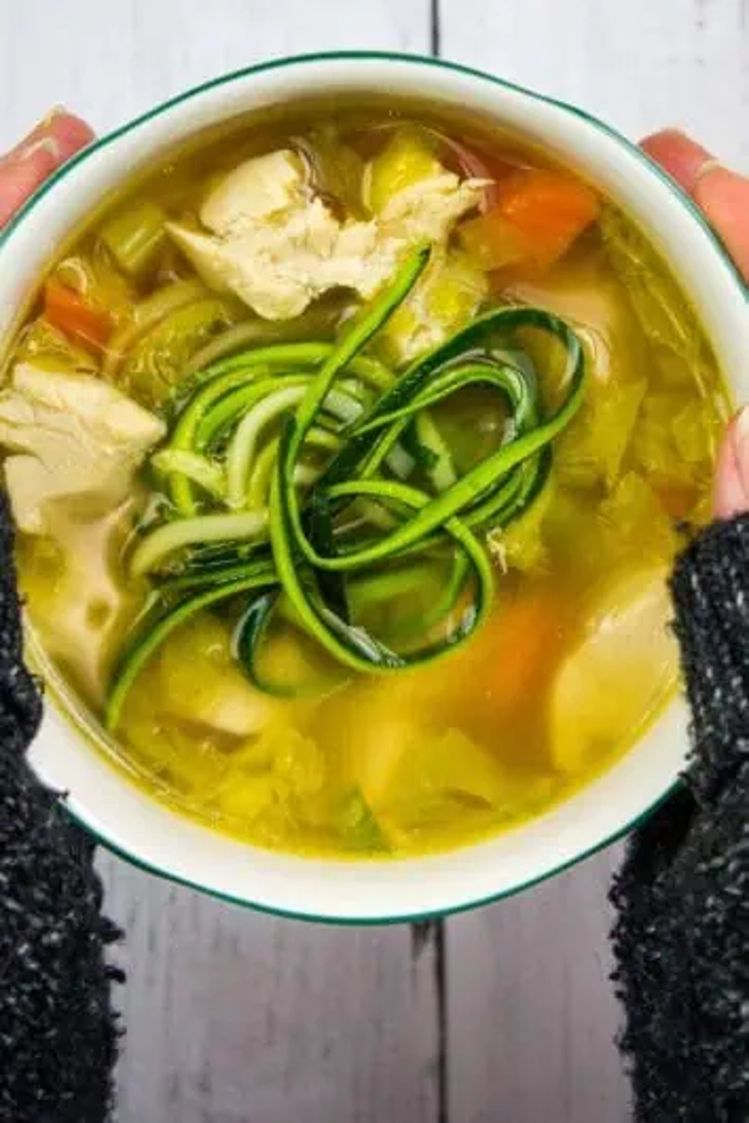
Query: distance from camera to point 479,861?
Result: Looking through the camera, point 479,861 is about 21.2 inches away.
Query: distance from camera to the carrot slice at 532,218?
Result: Looking through the camera, the carrot slice at 532,218 is about 21.5 inches away.
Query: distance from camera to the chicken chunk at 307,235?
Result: Looking through the camera, the chicken chunk at 307,235 is about 21.4 inches away.
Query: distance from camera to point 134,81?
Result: Looking through the camera, point 134,81 is about 23.5 inches away.
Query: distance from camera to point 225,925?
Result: Looking through the camera, point 225,925 is about 23.5 inches away.
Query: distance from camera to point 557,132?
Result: Looking through the camera, point 557,132 is about 20.4 inches away.
